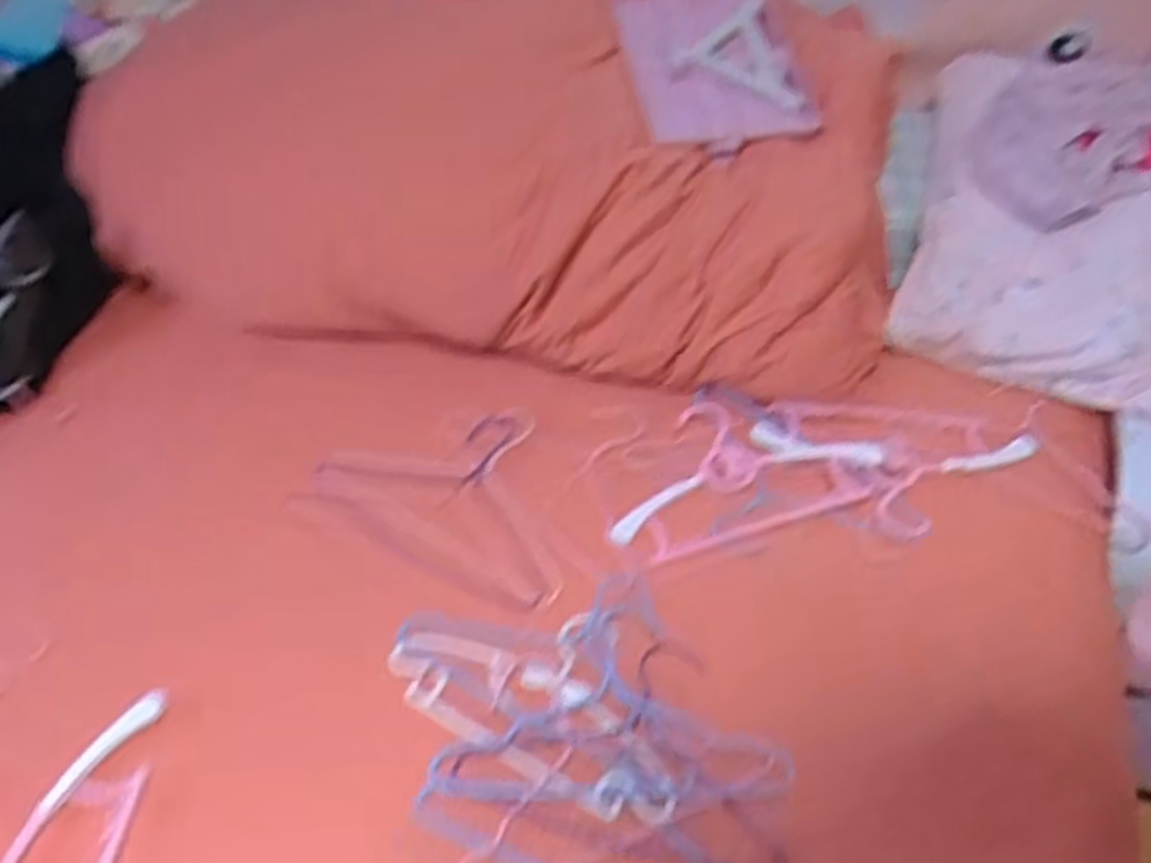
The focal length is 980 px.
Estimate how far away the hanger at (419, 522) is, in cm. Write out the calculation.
Endpoints: (315, 468), (561, 591)
Real span: about 28.7 cm
Apparent span = sqrt((561 - 315)^2 + (591 - 468)^2) = 275 px
Distance = focal length * real span / apparent span = 980 * 28.7 / 275 = 102.3 cm
